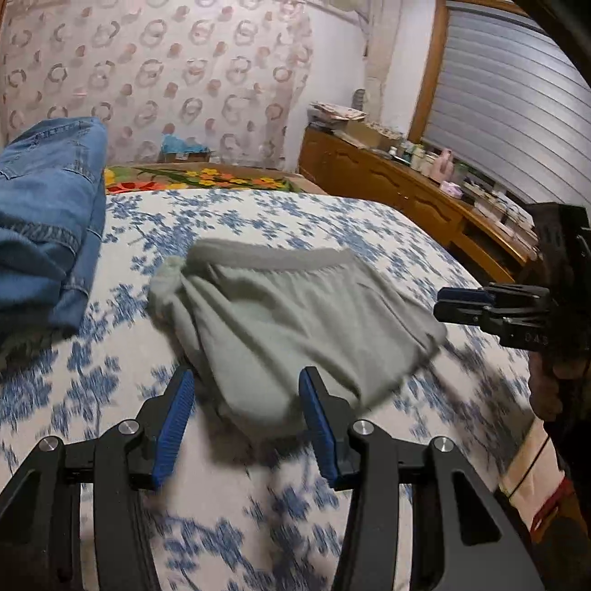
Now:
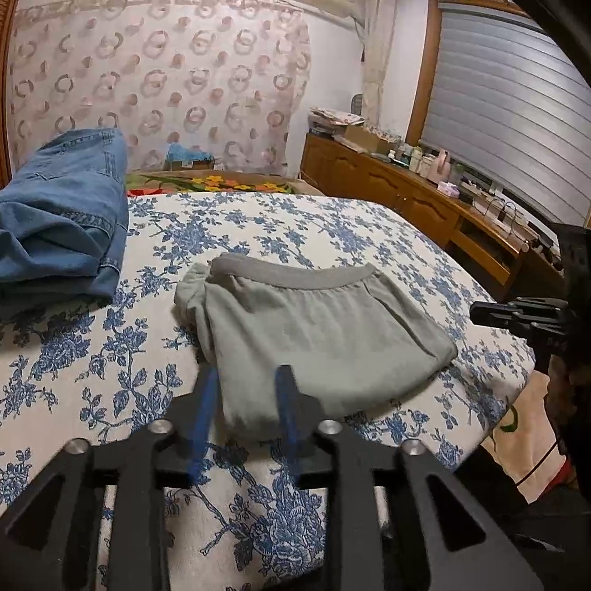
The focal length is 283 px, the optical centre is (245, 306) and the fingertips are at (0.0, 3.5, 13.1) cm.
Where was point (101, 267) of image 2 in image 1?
[64, 290]
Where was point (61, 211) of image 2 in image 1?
[11, 223]
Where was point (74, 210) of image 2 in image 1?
[28, 221]
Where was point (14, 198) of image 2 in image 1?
out of view
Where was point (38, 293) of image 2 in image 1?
out of view
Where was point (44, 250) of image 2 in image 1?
out of view
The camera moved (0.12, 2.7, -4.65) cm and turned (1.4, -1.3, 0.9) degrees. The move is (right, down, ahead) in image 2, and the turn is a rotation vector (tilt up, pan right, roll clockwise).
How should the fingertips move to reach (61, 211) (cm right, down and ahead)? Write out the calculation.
Match in image 1: (11, 223)
Lens distortion: too large to triangulate
Depth by eye ≈ 17.1 cm
Right of the camera ≈ -13.9 cm
Down from the camera ≈ -7.1 cm
From the fingertips = (right, down, depth) - fingertips = (-13.9, -7.1, 17.1) - (0.0, 3.5, 13.1) = (-13.9, -10.6, 4.0) cm
Between the fingers? no
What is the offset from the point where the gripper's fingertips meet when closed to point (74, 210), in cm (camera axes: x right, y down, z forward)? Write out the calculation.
Match in image 1: (28, 221)
Lens distortion: too large to triangulate
Depth by eye ≈ 17.8 cm
Right of the camera ≈ -13.0 cm
Down from the camera ≈ -7.3 cm
From the fingertips = (right, down, depth) - fingertips = (-13.0, -7.3, 17.8) - (0.0, 3.5, 13.1) = (-13.0, -10.8, 4.7) cm
Between the fingers? no
